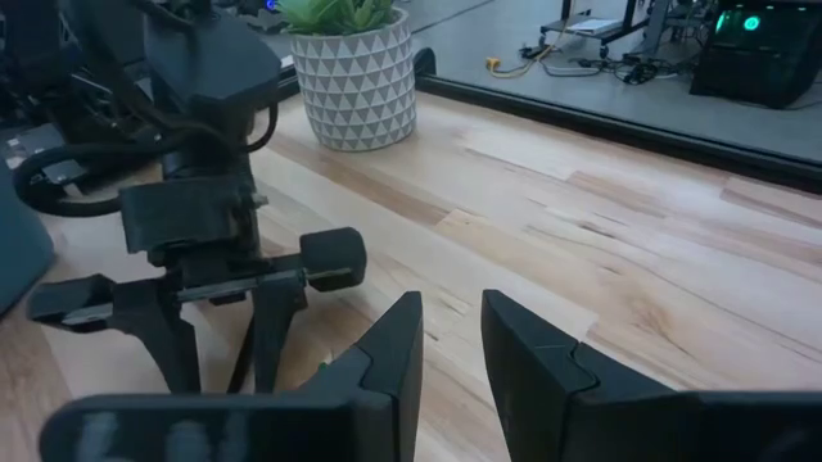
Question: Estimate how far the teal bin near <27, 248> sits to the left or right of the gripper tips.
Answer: 0.333 meters to the left

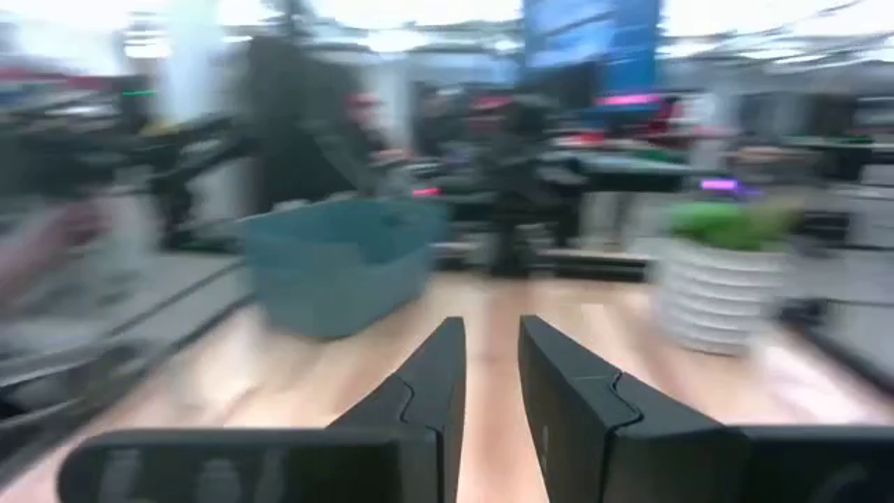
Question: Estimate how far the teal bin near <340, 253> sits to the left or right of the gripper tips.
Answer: 0.128 meters to the left

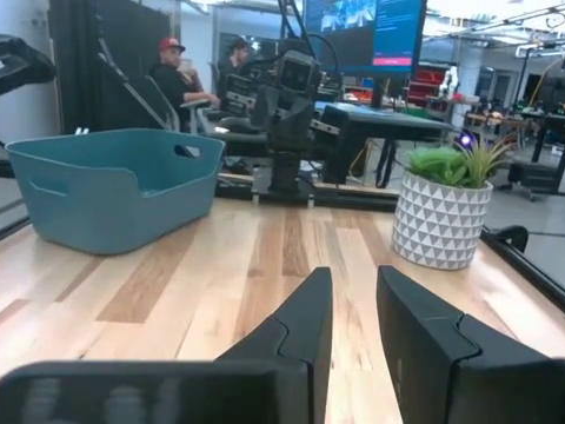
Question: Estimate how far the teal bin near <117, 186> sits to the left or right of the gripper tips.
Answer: 0.246 meters to the left

